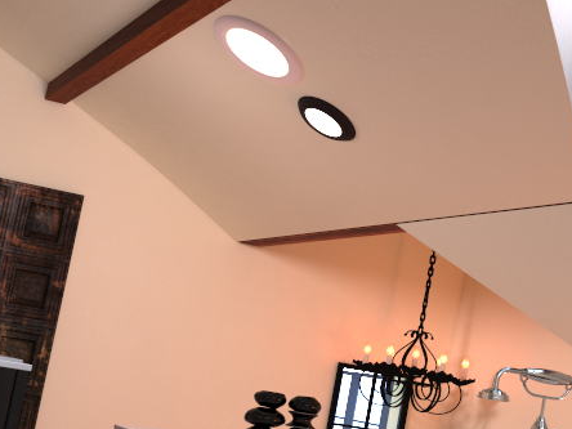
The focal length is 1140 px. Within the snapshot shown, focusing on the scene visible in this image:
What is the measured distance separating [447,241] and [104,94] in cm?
180

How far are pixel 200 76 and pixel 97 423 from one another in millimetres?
1922

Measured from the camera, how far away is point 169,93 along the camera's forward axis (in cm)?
465

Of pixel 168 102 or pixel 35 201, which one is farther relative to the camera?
pixel 35 201

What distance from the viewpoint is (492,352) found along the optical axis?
5.91 meters

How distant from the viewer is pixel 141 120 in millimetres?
5121

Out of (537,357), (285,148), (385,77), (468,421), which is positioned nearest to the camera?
(385,77)

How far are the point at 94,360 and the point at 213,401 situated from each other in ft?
2.13

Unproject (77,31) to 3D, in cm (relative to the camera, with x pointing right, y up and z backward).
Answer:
(-84, 74, -461)

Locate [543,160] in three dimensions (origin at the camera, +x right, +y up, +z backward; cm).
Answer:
(74, 15, -340)

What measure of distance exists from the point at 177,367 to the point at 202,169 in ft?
3.40

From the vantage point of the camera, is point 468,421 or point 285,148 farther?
point 468,421

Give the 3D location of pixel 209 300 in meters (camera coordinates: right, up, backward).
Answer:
(-0.38, -0.43, -5.65)

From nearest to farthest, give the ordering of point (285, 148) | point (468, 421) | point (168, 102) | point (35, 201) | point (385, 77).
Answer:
1. point (385, 77)
2. point (285, 148)
3. point (168, 102)
4. point (35, 201)
5. point (468, 421)

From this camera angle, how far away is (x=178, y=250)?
5.59 m

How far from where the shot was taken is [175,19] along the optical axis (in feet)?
12.7

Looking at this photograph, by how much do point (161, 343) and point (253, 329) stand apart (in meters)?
0.49

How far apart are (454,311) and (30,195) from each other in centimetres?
241

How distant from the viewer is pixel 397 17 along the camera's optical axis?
324cm

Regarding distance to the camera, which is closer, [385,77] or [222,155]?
[385,77]

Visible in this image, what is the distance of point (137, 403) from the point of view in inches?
215

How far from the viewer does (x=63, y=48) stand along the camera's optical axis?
4864mm

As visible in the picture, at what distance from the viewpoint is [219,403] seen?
5639mm
